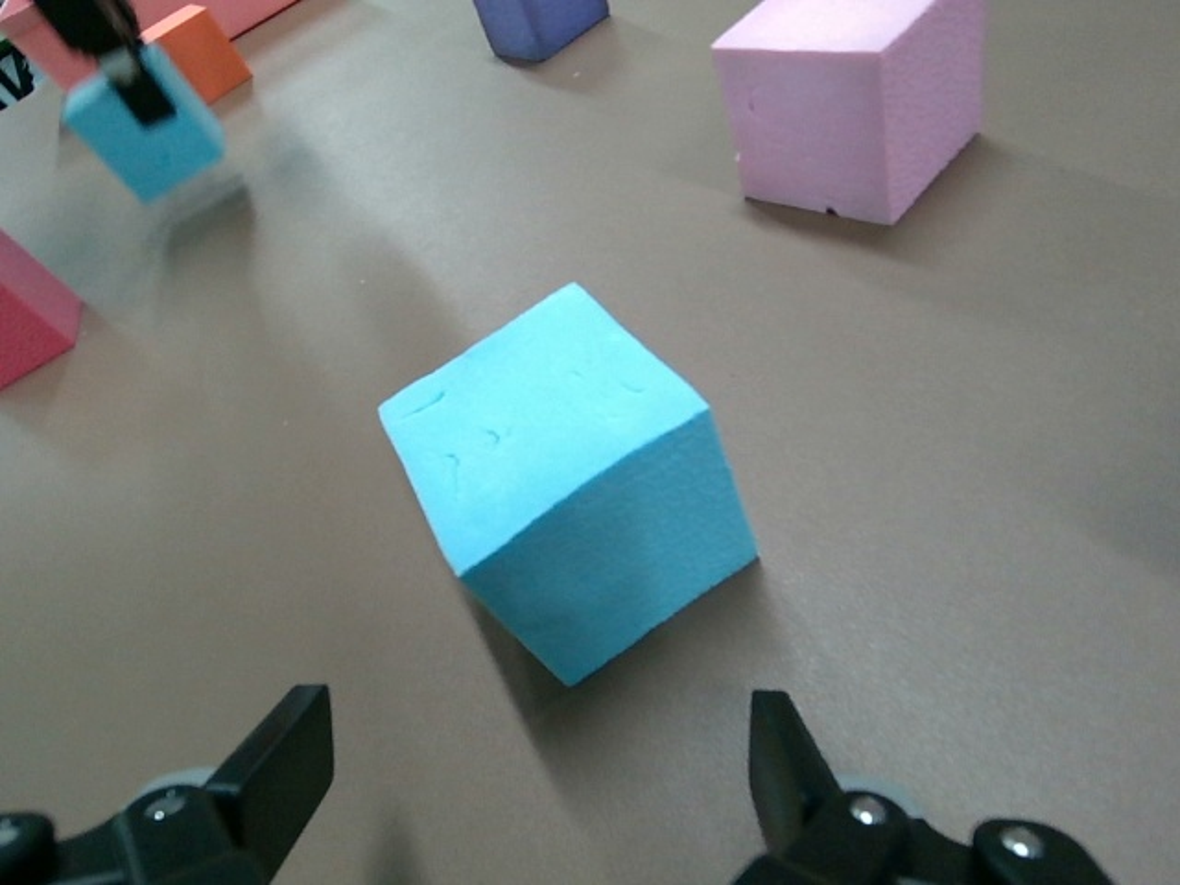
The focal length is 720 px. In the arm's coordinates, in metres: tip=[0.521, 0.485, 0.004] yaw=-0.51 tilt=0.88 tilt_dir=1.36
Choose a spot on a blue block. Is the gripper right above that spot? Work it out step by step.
Blue block: at (572, 478)
Going straight down, the gripper lands at: (570, 726)
Offset right in the picture ≈ 0.024 m
Offset up in the picture ≈ 0.027 m
Picture right, in the arm's axes = (cos(yaw), sin(yaw)) = (cos(-0.51), sin(-0.51)) = (0.873, -0.488)
Picture up, in the arm's axes = (-sin(yaw), cos(yaw)) = (0.488, 0.873)
Move = offset right × picture right + offset up × picture up = 0.024 × (0.873, -0.488) + 0.027 × (0.488, 0.873) = (0.034, 0.012) m
Target = tip + move = (0.521, 0.485) + (0.034, 0.012) = (0.555, 0.497) m
Length of the move = √(0.034² + 0.012²) = 0.036 m
Lined up (within 0.02 m)? 0.036 ≥ 0.02, so no
